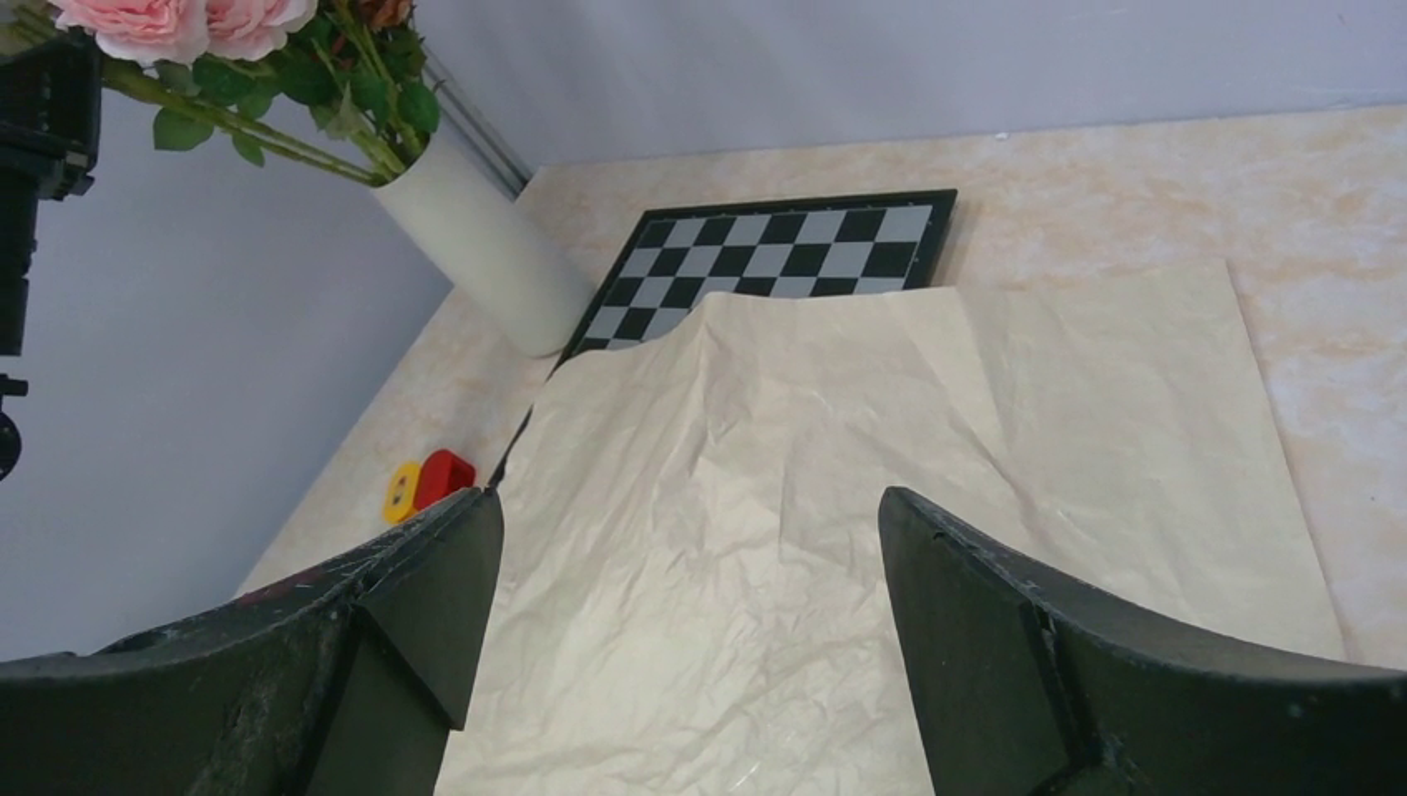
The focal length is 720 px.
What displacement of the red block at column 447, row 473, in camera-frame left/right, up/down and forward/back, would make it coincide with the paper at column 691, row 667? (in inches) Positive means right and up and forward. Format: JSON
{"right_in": 8.6, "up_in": -3.9, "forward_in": -7.7}

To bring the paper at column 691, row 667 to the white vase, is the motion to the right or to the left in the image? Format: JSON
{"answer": "left"}

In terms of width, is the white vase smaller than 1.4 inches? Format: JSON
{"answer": false}

